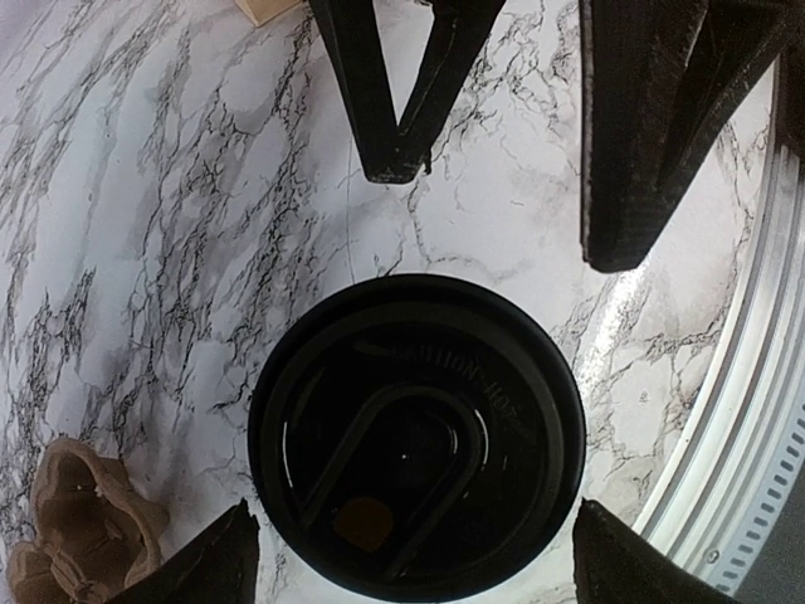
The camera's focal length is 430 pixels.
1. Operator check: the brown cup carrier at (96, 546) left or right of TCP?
From what I can see, left.
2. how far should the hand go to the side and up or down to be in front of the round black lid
0.1 centimeters to the right and 2.5 centimeters up.
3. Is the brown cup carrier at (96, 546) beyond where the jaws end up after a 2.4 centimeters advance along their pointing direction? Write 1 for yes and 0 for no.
1
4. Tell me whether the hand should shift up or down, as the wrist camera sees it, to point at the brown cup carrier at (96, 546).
In the picture, down.
